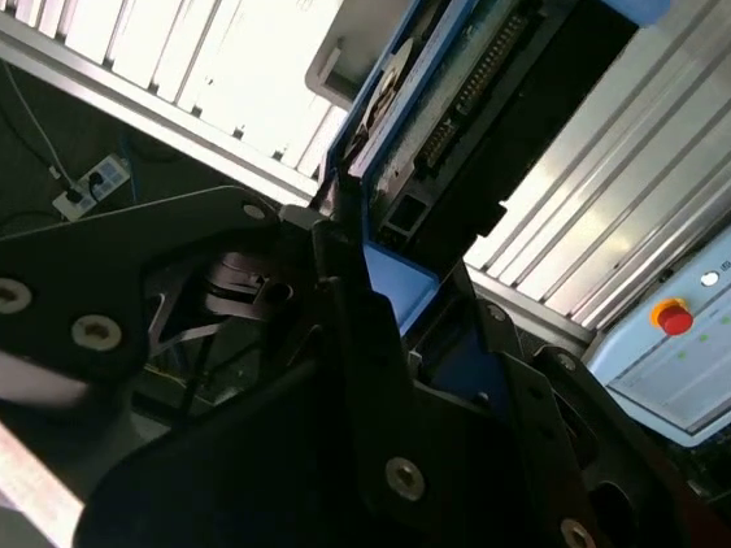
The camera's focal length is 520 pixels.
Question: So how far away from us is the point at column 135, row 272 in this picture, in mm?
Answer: 78 mm.

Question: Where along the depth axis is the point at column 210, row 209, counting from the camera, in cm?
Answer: 10.1 cm.

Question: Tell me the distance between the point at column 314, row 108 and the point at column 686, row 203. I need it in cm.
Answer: 37.1 cm.

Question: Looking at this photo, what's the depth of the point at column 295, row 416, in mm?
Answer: 74 mm.

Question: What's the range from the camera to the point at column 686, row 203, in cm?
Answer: 50.5 cm.

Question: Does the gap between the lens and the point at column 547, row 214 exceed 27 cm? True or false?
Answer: True.

